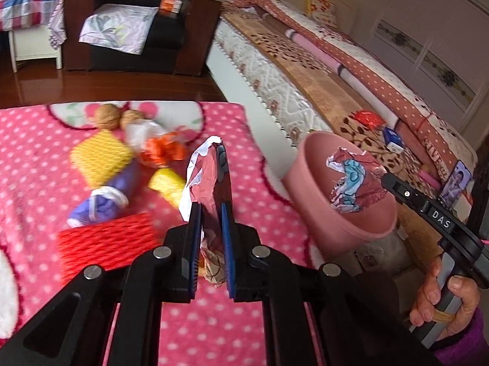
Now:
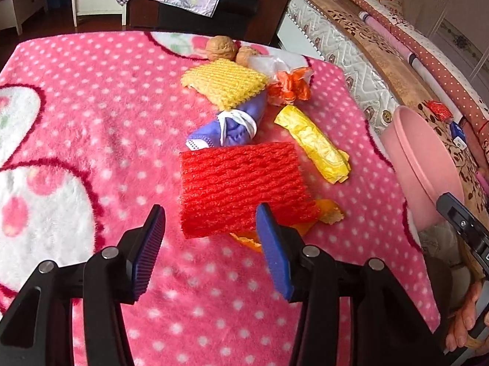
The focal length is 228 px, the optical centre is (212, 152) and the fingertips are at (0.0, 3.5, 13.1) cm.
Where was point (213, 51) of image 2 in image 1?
[99, 121]
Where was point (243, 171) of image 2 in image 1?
[103, 246]
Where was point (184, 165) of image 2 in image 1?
[60, 243]
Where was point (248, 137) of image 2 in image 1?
[118, 209]
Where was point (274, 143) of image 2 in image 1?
[132, 217]
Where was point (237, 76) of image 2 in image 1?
[107, 153]
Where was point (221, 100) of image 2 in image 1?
[91, 180]
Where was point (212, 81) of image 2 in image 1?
[87, 160]
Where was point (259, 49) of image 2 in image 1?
[147, 109]
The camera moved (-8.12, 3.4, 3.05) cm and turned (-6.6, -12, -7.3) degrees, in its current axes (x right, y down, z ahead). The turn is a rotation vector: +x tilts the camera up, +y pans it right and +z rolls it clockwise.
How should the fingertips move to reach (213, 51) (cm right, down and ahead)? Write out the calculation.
Same point in image 1: (99, 121)
Lens distortion: too large to triangulate
Depth ≈ 25.4 cm
Right of the camera ≈ 0.1 cm
Down from the camera ≈ -12.0 cm
Offset = (right, down, depth) − fingertips = (0.1, -12.0, 25.4) − (0.0, 3.5, 13.1) = (0.1, -15.5, 12.3) cm
Between the fingers? no
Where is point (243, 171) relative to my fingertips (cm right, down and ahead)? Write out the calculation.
Same point in image 1: (103, 246)
Lens distortion: too large to triangulate
Depth ≈ 14.8 cm
Right of the camera = (x − centre x) × depth / focal length = (243 − 212) × 14.8 / 228 = 2.0 cm
Down from the camera = (y − centre y) × depth / focal length = (171 − 152) × 14.8 / 228 = 1.2 cm
Offset = (right, down, depth) − fingertips = (2.0, 1.2, 14.8) − (0.0, 3.5, 13.1) = (2.0, -2.3, 1.7) cm
Between the fingers? no
